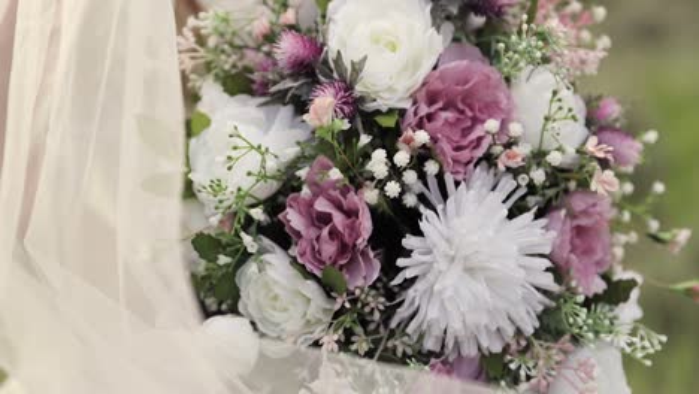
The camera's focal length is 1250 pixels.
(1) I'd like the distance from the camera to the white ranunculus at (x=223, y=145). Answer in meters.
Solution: 0.666 m.
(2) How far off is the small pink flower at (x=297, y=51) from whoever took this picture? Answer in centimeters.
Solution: 66.5 cm.
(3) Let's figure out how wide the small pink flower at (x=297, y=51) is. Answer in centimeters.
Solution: 2.4 cm.
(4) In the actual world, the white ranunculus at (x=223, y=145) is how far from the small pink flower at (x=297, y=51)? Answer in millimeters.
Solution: 64 mm.
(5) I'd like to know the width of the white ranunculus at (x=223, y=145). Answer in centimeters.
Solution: 6.4 cm.
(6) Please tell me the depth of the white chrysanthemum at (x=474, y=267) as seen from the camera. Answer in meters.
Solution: 0.633 m.
